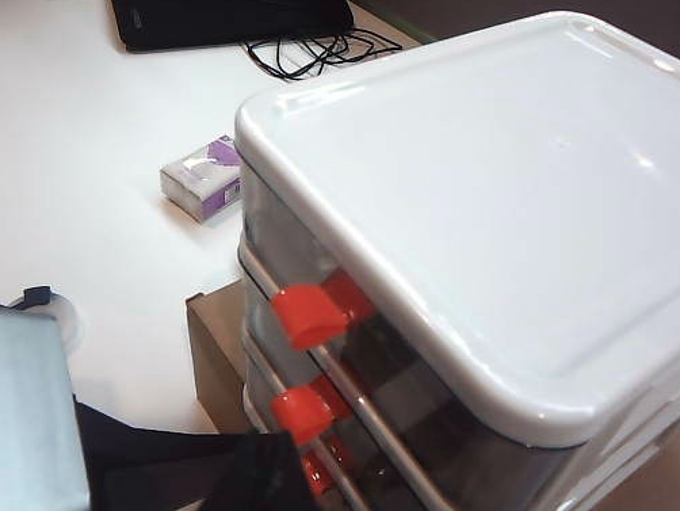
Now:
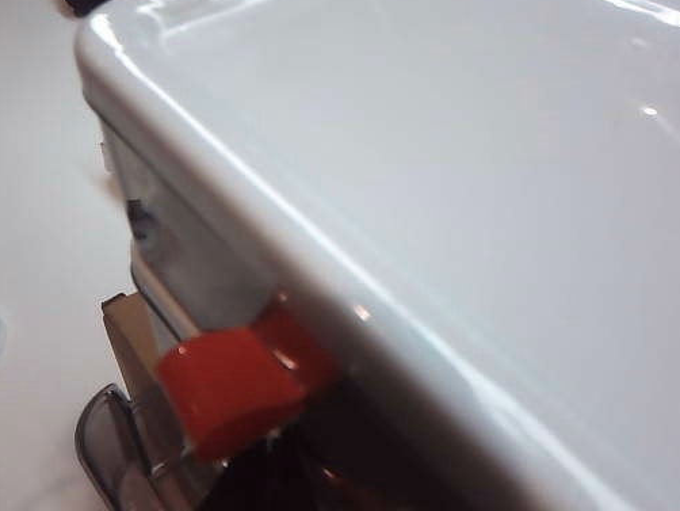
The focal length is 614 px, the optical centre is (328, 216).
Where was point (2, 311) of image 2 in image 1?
[80, 309]
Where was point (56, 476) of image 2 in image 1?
hidden
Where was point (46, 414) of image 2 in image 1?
[121, 394]
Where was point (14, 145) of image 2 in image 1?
[82, 168]
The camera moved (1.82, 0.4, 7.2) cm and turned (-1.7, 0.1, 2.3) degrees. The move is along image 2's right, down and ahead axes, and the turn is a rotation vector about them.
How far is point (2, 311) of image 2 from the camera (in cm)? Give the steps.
Same point in image 1: (80, 309)
Lens distortion: small
Without the rotation = (80, 309) rotated by (1.7, -0.1, -2.3) degrees = (83, 300)
Shift in x = 83 - 2 = 81 px
Pixels from centre = 83 - 328 = -245 px
Depth = (focal length × move right - pixels from centre × move ahead) / shift = (614 × 1.82 - (-245) × 7.2) / 81 = (1117.48 - (-1764)) / 81 = 2881.48 / 81 = 35.6 cm
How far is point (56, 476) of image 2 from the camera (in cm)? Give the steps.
Same point in image 1: hidden, so can't triangulate
Depth by eye ≈ 29.0 cm
